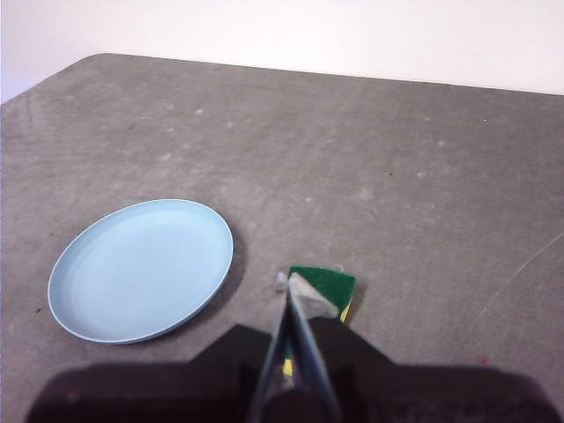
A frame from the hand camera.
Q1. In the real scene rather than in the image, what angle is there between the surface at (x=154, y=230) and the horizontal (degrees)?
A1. 6

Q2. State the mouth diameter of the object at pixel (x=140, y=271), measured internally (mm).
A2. 179

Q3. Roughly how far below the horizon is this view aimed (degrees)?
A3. 43

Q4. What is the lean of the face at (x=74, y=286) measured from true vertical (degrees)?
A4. 62

